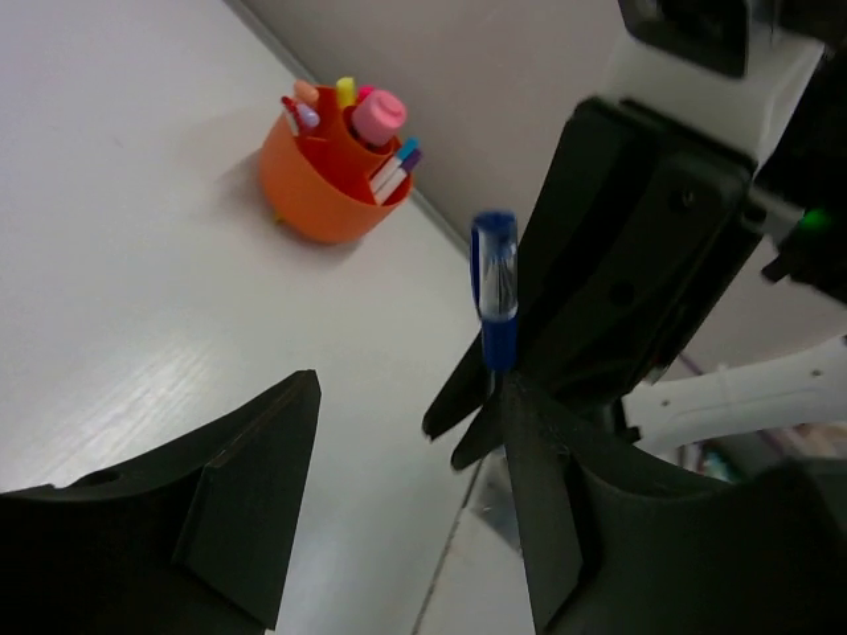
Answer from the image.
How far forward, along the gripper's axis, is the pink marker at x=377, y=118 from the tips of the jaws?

36.8cm

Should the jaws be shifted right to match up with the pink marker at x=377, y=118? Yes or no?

No

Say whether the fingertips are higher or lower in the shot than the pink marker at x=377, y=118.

Lower

